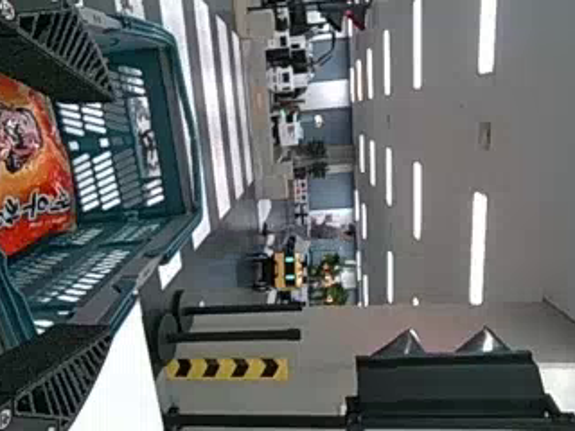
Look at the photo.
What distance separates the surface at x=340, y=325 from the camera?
~291 cm
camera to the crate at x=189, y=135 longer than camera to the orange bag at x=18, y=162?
yes
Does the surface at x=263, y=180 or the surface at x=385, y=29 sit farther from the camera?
the surface at x=385, y=29
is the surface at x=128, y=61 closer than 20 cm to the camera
no
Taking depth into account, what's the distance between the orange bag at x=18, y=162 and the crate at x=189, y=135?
~17 cm
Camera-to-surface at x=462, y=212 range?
~458 cm
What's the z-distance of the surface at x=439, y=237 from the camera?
~549 cm
